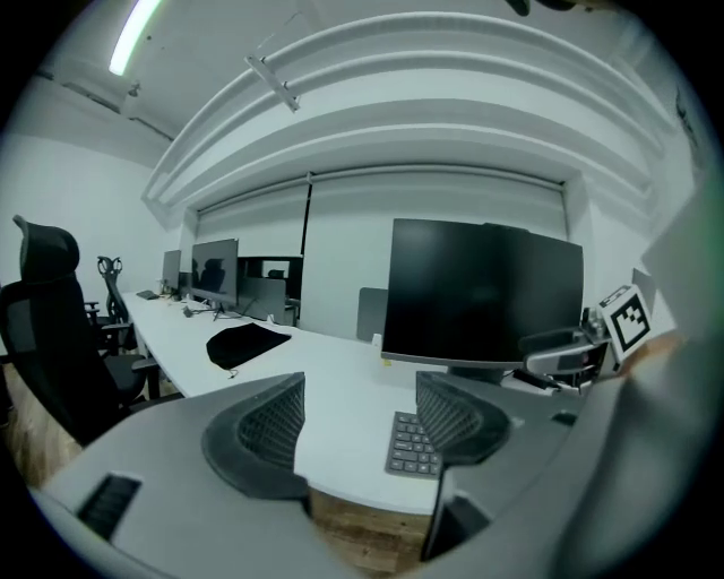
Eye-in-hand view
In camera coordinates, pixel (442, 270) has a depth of 353 millimetres.
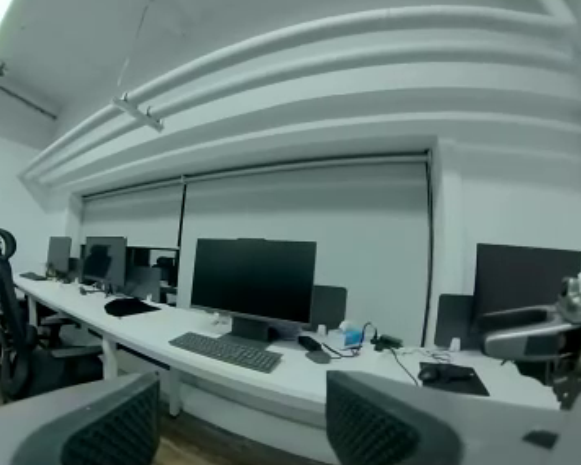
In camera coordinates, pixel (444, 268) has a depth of 1113 millimetres.
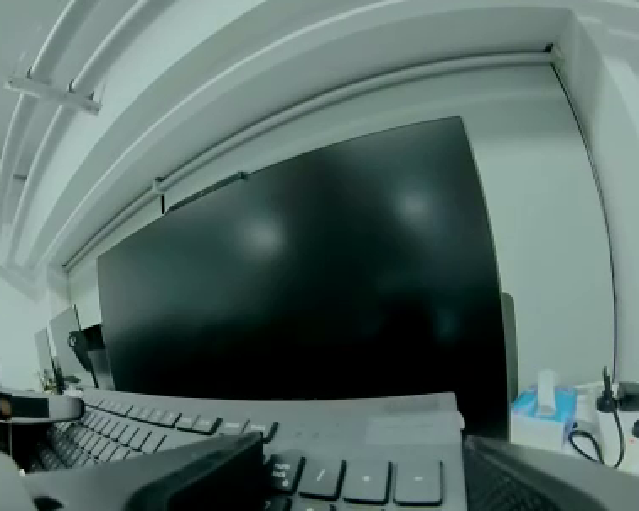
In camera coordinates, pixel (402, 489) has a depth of 57 millimetres.
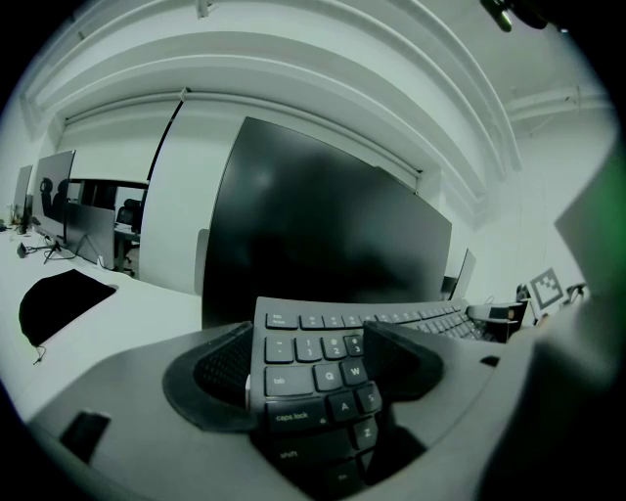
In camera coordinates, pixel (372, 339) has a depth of 74 millimetres.
